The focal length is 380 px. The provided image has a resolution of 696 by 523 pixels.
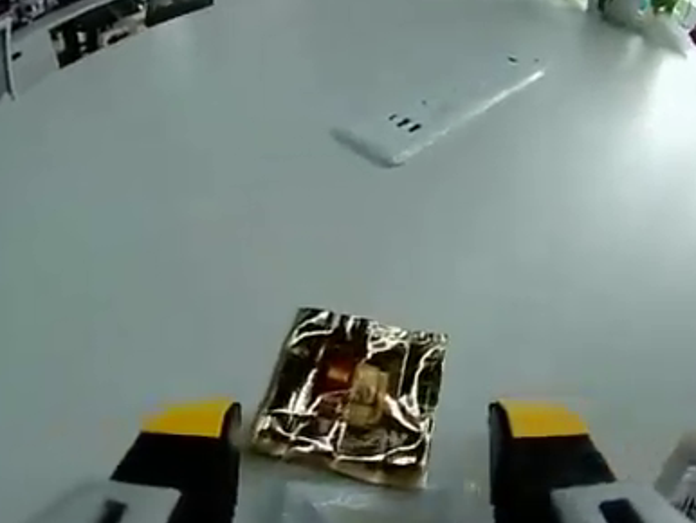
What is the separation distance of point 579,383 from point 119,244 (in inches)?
9.26

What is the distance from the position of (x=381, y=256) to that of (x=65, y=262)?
18.0cm

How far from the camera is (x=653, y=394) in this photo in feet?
0.387

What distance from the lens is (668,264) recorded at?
0.526ft

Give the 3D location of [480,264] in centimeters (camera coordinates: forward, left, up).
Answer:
(16.9, -6.1, -0.2)

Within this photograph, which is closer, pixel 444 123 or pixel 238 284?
pixel 238 284

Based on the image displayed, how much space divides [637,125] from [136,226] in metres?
0.407

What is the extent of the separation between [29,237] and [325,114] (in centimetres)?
23.2

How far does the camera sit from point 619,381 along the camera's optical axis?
12.5 centimetres

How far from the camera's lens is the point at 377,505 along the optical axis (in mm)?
106

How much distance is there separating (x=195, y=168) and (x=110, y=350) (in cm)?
12.8

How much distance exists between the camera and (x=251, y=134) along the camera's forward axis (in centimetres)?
24.7

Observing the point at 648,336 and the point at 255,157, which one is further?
the point at 255,157

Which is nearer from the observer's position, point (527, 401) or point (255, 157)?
point (527, 401)

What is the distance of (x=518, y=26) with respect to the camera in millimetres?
439

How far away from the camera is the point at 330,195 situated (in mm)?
202

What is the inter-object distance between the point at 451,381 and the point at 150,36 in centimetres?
63.5

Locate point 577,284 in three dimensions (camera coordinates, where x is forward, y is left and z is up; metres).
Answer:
(0.158, -0.109, -0.012)

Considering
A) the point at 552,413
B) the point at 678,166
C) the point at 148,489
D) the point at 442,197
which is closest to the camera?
the point at 148,489

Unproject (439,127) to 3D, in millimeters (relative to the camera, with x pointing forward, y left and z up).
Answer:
(244, -62, 92)

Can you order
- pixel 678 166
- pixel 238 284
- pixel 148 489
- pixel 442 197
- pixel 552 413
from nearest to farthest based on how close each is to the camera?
pixel 148 489 < pixel 552 413 < pixel 238 284 < pixel 442 197 < pixel 678 166

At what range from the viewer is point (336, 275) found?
0.169 metres

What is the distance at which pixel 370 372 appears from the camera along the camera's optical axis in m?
0.137
